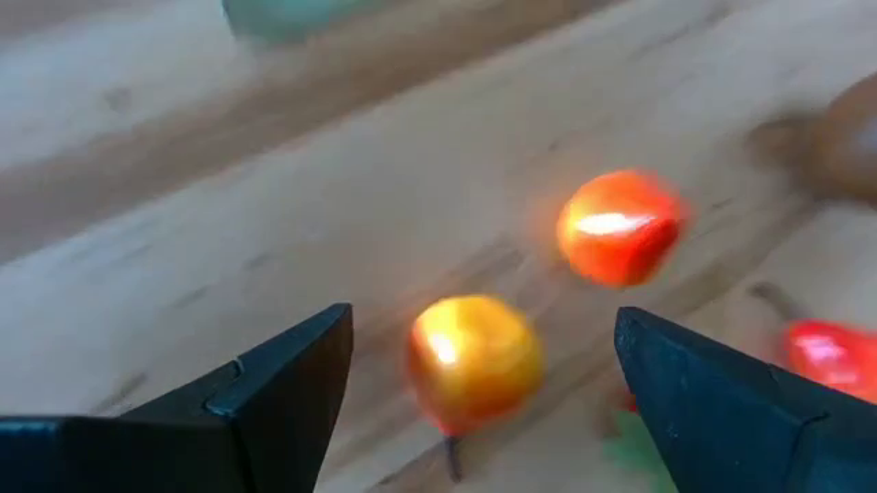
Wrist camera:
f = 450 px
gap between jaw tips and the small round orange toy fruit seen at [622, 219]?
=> The small round orange toy fruit seen at [622, 219] is 4.4 cm away.
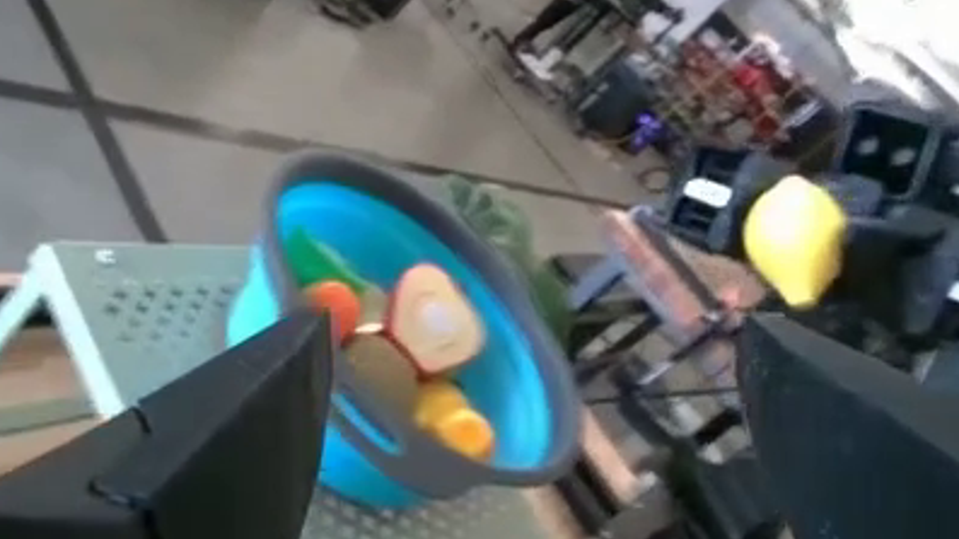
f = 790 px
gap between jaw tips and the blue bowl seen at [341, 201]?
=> The blue bowl seen at [341, 201] is 32.5 cm away.
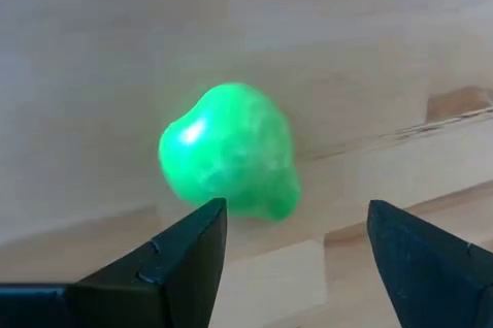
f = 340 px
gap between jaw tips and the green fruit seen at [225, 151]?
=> The green fruit seen at [225, 151] is 3.1 cm away.
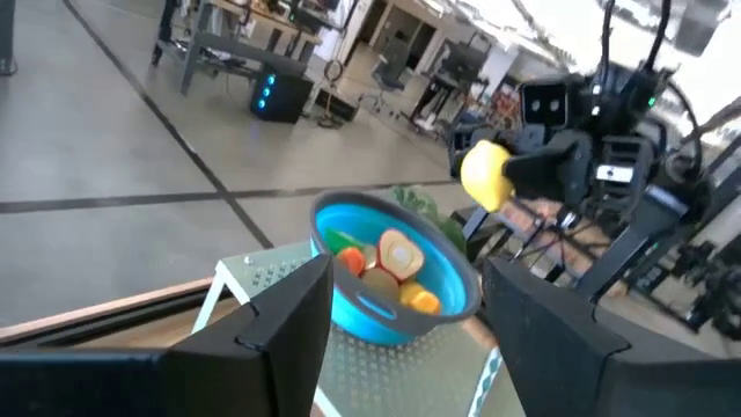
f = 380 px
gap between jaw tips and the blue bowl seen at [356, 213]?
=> The blue bowl seen at [356, 213] is 34.2 cm away.
